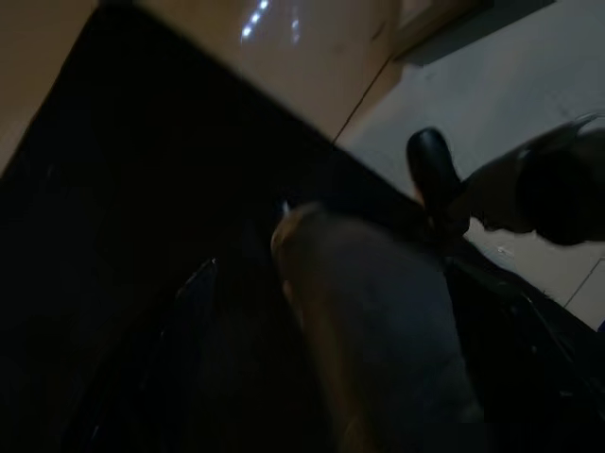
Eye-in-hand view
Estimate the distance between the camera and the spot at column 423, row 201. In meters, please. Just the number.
0.586

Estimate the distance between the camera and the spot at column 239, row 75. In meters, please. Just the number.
0.574

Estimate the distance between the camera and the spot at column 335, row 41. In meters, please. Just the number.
0.578

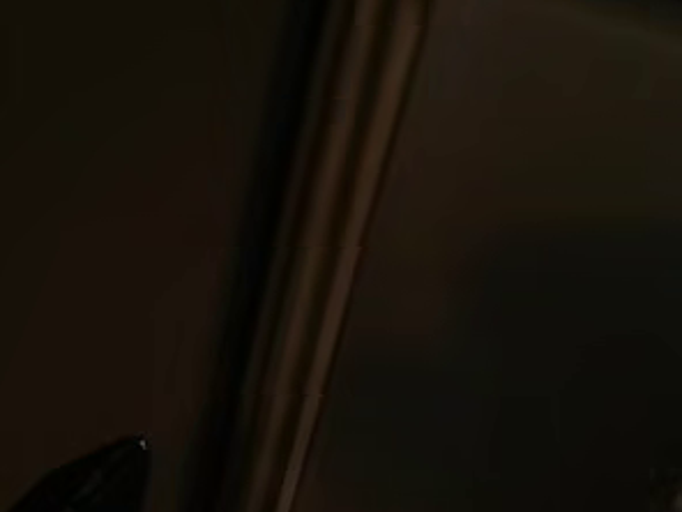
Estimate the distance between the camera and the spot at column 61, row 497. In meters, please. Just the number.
0.081

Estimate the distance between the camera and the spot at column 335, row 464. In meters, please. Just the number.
0.121

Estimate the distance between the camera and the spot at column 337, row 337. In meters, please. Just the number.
0.122

